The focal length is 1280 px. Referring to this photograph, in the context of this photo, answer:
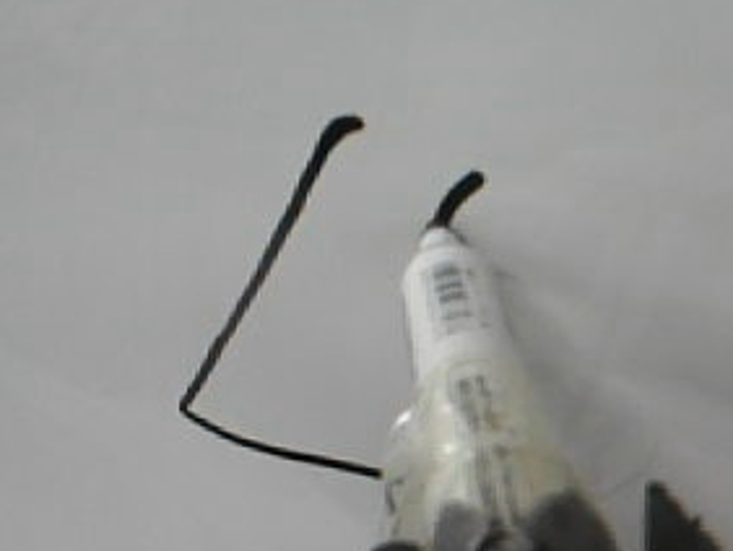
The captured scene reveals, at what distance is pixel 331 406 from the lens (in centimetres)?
25.8

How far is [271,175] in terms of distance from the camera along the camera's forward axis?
24.0 centimetres

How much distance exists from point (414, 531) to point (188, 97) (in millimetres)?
137

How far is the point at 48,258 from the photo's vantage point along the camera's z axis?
0.290m

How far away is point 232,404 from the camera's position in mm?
276

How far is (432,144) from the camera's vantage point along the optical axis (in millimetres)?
213

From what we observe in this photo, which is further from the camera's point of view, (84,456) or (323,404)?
(84,456)

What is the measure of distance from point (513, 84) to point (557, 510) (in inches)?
3.83

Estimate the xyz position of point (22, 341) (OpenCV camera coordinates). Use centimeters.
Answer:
(-7.9, 1.5, 31.0)

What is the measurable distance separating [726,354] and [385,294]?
6.7 cm

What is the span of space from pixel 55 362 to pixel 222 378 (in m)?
0.052

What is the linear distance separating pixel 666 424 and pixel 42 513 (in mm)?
187

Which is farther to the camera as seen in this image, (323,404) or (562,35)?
(323,404)

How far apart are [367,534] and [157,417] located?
0.057 meters

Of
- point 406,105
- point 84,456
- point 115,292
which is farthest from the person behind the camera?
point 84,456

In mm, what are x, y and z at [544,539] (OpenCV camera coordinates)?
(15, 23, 110)

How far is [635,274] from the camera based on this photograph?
7.89 inches

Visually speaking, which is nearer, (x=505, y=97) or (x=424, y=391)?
(x=424, y=391)

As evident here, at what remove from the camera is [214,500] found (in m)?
0.295

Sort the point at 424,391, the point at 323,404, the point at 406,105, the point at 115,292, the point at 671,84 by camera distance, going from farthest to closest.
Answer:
the point at 115,292, the point at 323,404, the point at 406,105, the point at 671,84, the point at 424,391

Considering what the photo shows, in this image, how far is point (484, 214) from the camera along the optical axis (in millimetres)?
214

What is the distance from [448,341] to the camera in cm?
16.2

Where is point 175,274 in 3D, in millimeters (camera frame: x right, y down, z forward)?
(-38, 0, 268)
